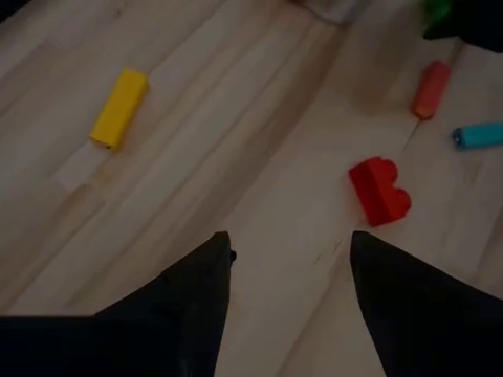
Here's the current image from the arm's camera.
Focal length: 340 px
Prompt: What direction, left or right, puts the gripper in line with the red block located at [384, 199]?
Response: Right.

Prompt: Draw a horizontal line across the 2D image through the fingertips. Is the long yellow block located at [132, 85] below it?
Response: No.

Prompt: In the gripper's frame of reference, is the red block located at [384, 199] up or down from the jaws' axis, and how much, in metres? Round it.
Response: 0.06 metres down.

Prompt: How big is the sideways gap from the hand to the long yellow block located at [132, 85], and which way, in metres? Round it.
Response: 0.13 metres left.

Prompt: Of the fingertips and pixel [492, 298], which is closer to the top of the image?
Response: The fingertips.

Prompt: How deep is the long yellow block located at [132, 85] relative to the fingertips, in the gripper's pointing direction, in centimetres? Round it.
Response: Around 22 centimetres.

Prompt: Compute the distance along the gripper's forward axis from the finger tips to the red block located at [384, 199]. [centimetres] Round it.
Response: Around 20 centimetres.

